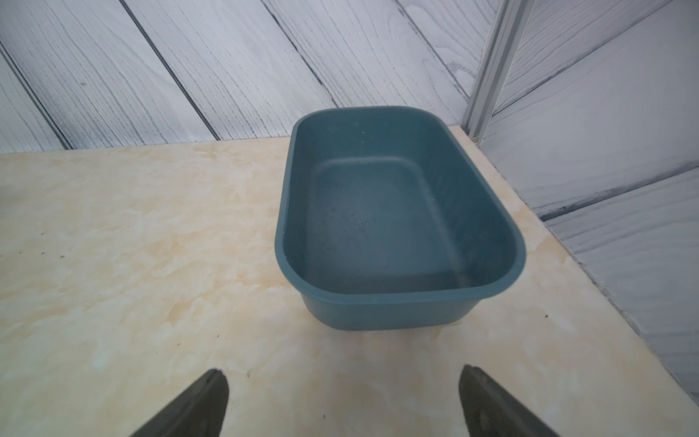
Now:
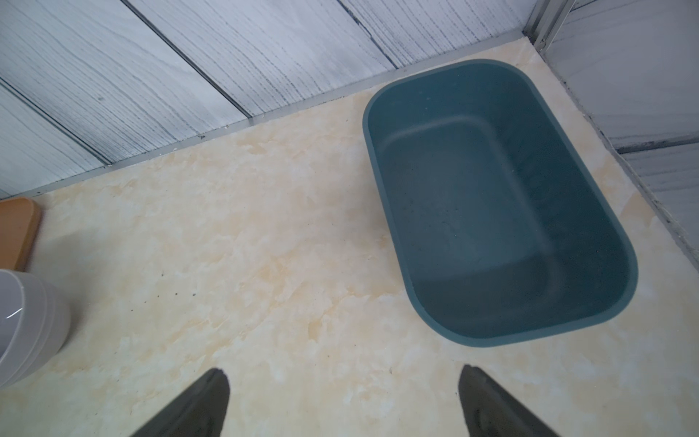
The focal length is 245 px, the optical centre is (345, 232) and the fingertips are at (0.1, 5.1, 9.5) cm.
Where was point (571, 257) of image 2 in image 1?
[477, 266]
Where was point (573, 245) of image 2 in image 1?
[479, 253]
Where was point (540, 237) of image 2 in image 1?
[452, 254]
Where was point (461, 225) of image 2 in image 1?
[376, 235]
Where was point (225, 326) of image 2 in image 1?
[73, 293]
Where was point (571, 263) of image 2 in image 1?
[478, 273]
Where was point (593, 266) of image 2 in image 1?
[493, 265]
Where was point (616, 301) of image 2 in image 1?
[504, 275]
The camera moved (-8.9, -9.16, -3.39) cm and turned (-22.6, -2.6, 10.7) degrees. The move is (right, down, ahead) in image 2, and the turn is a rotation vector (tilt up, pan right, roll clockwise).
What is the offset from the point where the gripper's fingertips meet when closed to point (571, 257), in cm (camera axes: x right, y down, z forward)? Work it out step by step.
Same point in image 1: (477, 266)
Lens distortion: small
Without the rotation = (477, 266) rotated by (22.6, 2.6, -10.7) degrees = (493, 139)
Shift in y = 139 - 257 = -118 px
Pixels from centre = 139 - 232 = -93 px
Depth = (focal length × move down - pixels from centre × move ahead) / shift = (245 × (-9.16) - (-93) × (-3.39)) / (-118) = (-2244.2 - 315.27) / (-118) = -2559.47 / (-118) = 21.7 cm
Right of the camera ≈ 20.1 cm
Down from the camera ≈ 2.0 cm
Offset = (right, down, depth) - fingertips = (20.1, 2.0, 21.7) - (0.1, 5.1, 9.5) = (20.0, -3.1, 12.2) cm
Is that point where the fingertips would close? no
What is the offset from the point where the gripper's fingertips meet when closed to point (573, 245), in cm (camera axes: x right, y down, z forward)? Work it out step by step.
Same point in image 1: (479, 253)
Lens distortion: small
Without the rotation = (479, 253) rotated by (22.6, 2.6, -10.7) degrees = (496, 124)
Shift in y = 124 - 245 = -121 px
Pixels from centre = 124 - 232 = -108 px
Depth = (focal length × move down - pixels from centre × move ahead) / shift = (245 × (-9.16) - (-108) × (-3.39)) / (-121) = (-2244.2 - 366.12) / (-121) = -2610.32 / (-121) = 21.6 cm
Right of the camera ≈ 20.2 cm
Down from the camera ≈ 1.0 cm
Offset = (right, down, depth) - fingertips = (20.2, 1.0, 21.6) - (0.1, 5.1, 9.5) = (20.1, -4.1, 12.1) cm
Is that point where the fingertips would close? no
